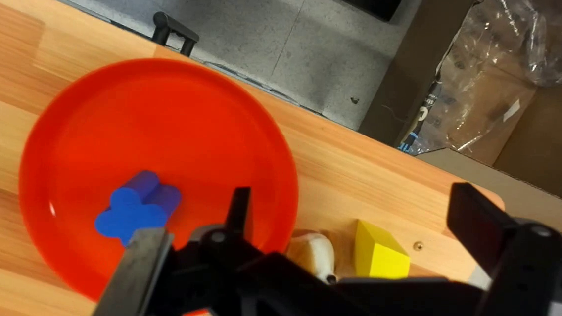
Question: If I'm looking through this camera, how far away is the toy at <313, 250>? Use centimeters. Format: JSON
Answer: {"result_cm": 25.9}

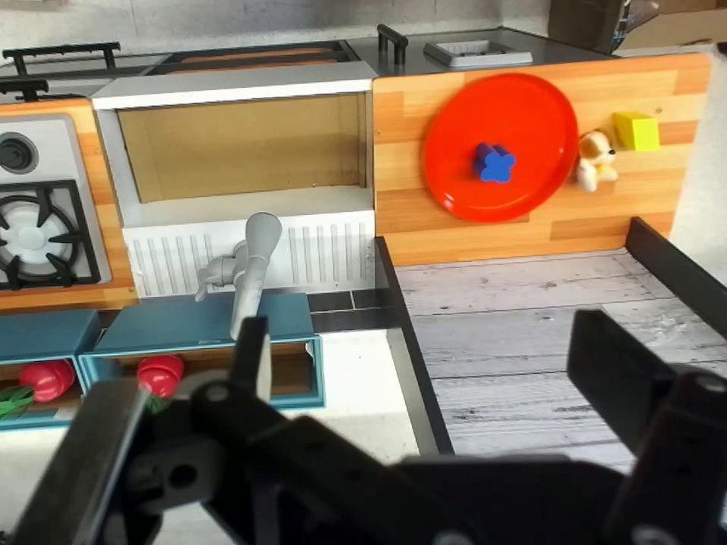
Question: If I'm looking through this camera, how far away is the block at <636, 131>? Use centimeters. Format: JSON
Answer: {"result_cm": 67.8}

